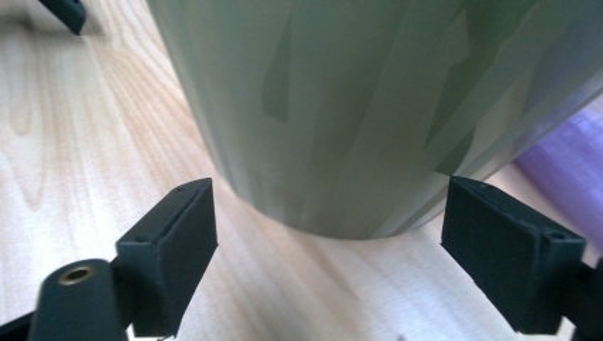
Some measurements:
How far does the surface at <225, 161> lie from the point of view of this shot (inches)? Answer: 5.1 inches.
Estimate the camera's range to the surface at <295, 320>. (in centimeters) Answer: 12.4 centimeters.
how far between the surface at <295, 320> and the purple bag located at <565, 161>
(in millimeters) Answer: 160 millimeters.
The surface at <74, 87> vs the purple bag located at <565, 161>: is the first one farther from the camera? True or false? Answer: True.
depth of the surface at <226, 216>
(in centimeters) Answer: 14.7 centimeters.
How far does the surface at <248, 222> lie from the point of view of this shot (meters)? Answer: 0.147 meters.
